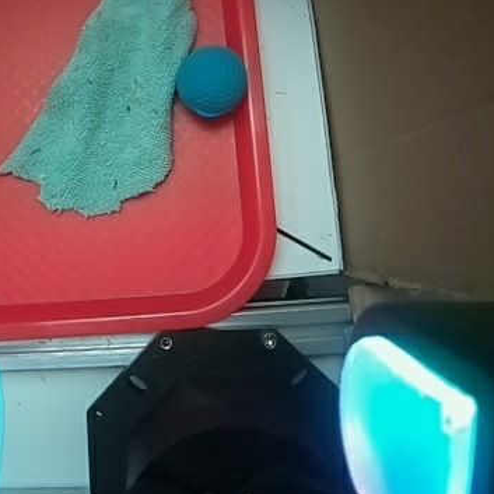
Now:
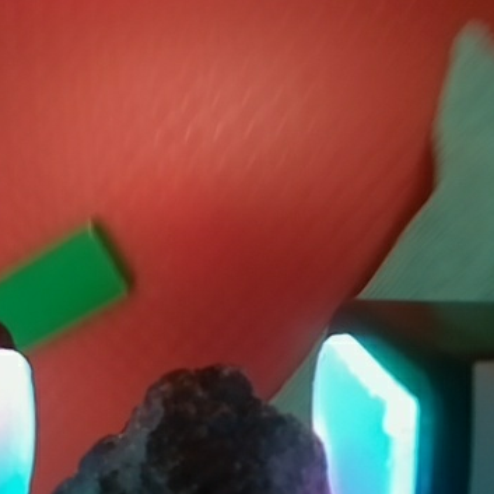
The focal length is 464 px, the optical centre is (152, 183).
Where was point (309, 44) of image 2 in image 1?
out of view
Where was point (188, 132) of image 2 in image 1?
out of view
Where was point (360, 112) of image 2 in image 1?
[58, 0]
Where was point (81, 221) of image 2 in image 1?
out of view
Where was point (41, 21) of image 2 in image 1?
out of view
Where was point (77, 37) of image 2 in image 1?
out of view
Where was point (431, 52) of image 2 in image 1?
out of view
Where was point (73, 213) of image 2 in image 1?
out of view
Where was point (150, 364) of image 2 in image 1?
out of view
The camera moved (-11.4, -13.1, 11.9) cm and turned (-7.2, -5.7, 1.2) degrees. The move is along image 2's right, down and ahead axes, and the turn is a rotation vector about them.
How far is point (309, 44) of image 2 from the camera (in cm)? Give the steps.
Match in image 1: out of view, so can't triangulate
Estimated depth ≈ 17.3 cm
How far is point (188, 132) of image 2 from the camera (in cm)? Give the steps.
Match in image 1: out of view, so can't triangulate
Estimated depth ≈ 18.1 cm
